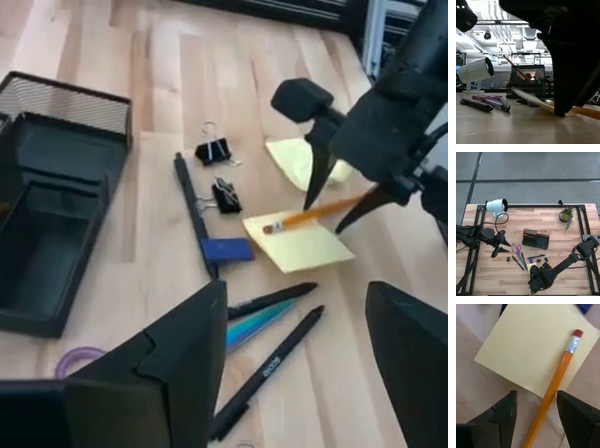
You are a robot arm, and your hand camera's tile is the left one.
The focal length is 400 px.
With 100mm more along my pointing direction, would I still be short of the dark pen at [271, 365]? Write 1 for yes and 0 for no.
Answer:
1
